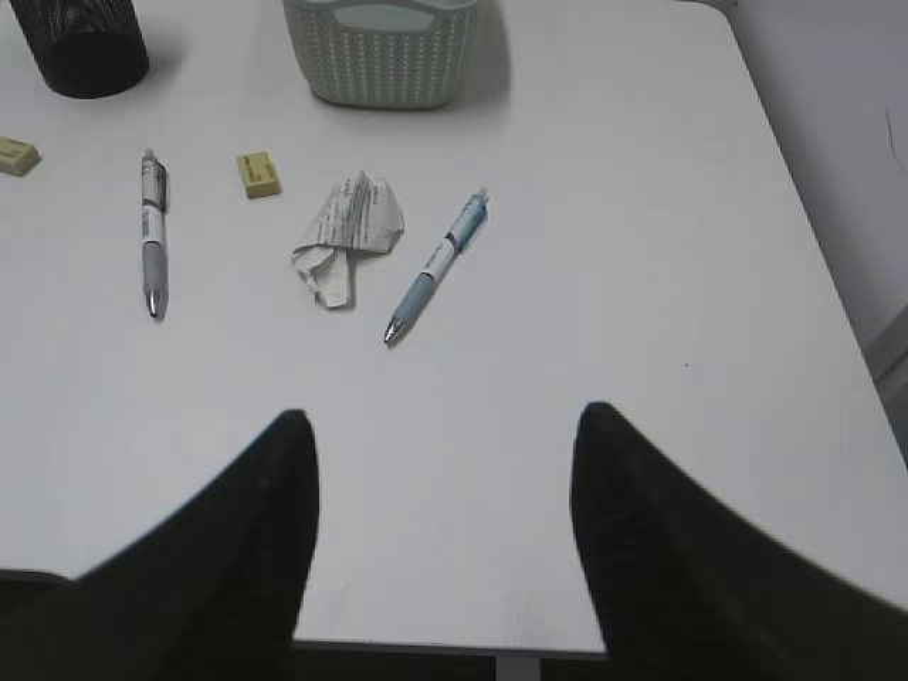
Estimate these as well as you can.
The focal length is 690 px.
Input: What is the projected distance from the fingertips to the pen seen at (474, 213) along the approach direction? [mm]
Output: 351 millimeters
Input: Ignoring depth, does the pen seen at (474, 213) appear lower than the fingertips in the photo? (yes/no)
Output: no
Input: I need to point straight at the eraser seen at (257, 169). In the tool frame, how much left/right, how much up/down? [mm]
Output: left by 123 millimeters / down by 33 millimeters
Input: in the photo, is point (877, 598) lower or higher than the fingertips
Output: lower
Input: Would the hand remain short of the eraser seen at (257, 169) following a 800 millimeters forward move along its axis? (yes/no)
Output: no
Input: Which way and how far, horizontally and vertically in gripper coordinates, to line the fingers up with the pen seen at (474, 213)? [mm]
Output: right by 23 millimeters / down by 58 millimeters
